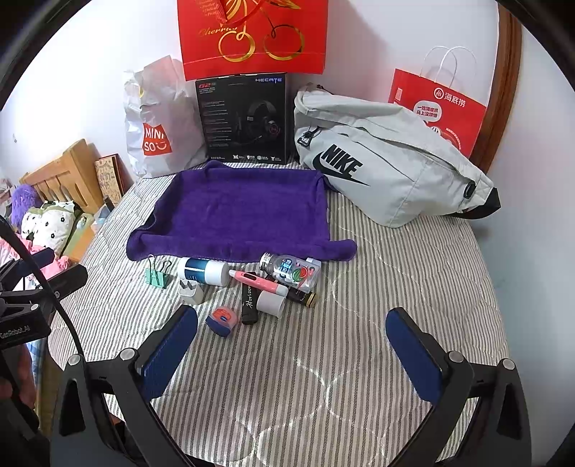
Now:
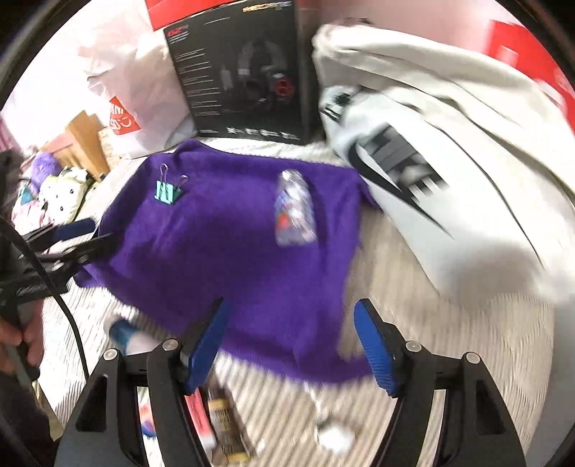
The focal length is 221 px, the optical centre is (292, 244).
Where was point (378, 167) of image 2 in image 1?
[330, 166]
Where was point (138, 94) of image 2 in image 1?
[174, 125]
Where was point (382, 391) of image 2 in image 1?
[361, 267]
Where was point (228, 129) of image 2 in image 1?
[233, 156]
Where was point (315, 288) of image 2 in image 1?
[310, 224]
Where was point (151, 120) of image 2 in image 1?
[180, 146]
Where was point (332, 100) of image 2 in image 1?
[302, 135]
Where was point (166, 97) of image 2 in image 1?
[190, 131]
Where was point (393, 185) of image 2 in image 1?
[340, 173]
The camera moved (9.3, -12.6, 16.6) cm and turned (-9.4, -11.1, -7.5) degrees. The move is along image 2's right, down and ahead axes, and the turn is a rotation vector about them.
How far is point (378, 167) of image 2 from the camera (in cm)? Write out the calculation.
Same point in image 1: (330, 166)
Lens distortion: too large to triangulate
Depth by eye: about 19.4 cm
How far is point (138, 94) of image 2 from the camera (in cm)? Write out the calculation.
Same point in image 1: (174, 125)
Lens distortion: too large to triangulate
Depth by eye: about 22.0 cm
